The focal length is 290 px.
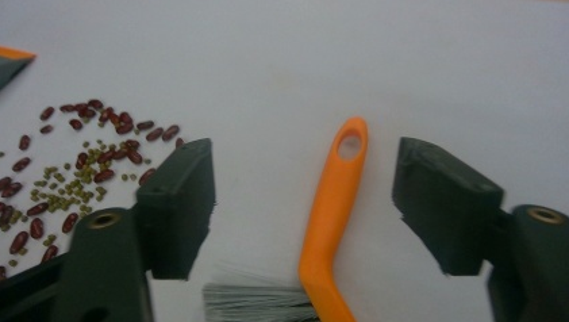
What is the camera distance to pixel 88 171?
0.236 meters

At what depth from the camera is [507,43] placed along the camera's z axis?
0.762 feet

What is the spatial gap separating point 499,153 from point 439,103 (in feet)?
0.170

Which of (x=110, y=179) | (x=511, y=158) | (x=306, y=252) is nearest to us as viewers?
(x=306, y=252)

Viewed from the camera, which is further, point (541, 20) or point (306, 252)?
point (541, 20)

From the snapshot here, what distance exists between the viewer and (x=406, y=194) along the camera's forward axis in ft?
0.303

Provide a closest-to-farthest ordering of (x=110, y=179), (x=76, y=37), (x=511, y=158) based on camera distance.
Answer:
1. (x=511, y=158)
2. (x=110, y=179)
3. (x=76, y=37)

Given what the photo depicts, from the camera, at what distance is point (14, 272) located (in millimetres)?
207

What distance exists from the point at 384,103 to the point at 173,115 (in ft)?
0.572

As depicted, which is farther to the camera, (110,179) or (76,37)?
(76,37)

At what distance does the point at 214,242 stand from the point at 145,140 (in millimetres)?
112

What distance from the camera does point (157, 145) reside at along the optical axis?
24.0cm

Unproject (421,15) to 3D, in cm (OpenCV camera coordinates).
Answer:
(12.3, -13.1, 26.3)

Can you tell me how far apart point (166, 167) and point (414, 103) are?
0.641ft

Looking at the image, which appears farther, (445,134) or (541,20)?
(541,20)

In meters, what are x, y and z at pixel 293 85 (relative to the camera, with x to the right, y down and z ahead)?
(0.008, -0.063, 0.247)

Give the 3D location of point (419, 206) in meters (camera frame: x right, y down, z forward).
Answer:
(0.040, 0.013, 0.087)

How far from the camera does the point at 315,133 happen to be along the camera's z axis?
22.2cm

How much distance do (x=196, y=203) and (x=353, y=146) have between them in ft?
0.481

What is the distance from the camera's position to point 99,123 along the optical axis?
260 millimetres

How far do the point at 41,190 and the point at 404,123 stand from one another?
29.2cm

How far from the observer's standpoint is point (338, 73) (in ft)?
0.805

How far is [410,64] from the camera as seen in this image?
238 mm
